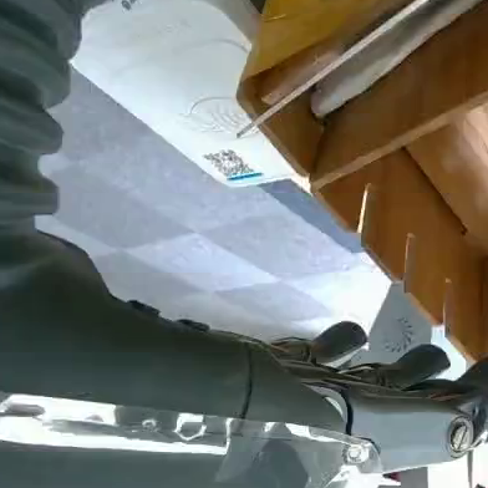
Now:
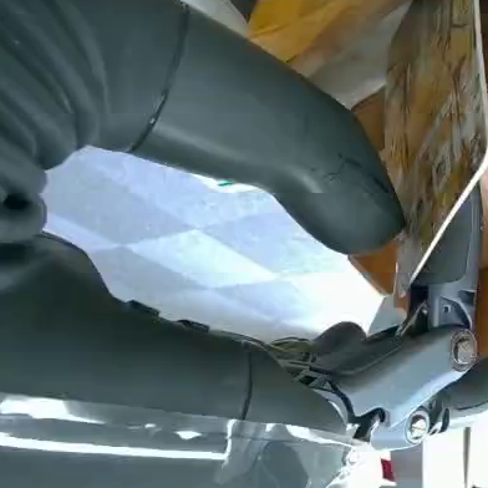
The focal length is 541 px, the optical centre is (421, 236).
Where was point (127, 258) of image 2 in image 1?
[126, 263]
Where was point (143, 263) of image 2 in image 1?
[143, 268]
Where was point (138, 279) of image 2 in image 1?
[138, 284]
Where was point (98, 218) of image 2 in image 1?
[98, 223]
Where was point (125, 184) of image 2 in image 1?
[124, 189]
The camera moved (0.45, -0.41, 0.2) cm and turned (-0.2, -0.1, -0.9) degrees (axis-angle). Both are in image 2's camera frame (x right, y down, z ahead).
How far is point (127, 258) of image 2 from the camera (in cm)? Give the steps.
In image 1: (126, 263)
Lens distortion: small
Corrected for the turn = (126, 263) rotated by (0.2, 0.1, 0.9) degrees = (127, 256)
Disparity in y = 256 - 258 = -2 px, too small to triangulate
Depth ≈ 251.0 cm
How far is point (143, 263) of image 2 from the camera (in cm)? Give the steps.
In image 1: (143, 268)
Lens distortion: small
Corrected for the turn = (143, 268) rotated by (0.2, 0.1, 0.9) degrees = (144, 262)
Disparity in x = 144 - 143 = 1 px, too small to triangulate
Depth ≈ 255.2 cm
